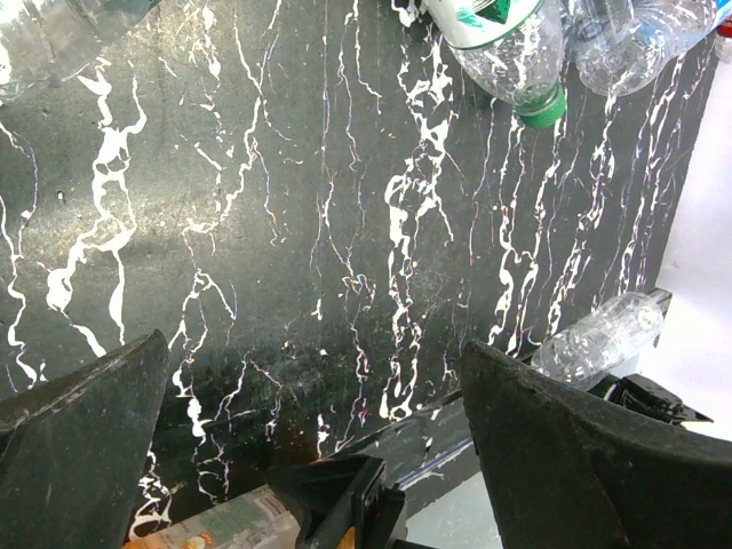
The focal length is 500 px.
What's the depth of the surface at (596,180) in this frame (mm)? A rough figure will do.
532 millimeters

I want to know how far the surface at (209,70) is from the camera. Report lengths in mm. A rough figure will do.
236 millimeters

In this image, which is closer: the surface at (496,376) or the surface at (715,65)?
the surface at (496,376)

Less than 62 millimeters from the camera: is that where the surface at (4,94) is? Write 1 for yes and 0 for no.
0

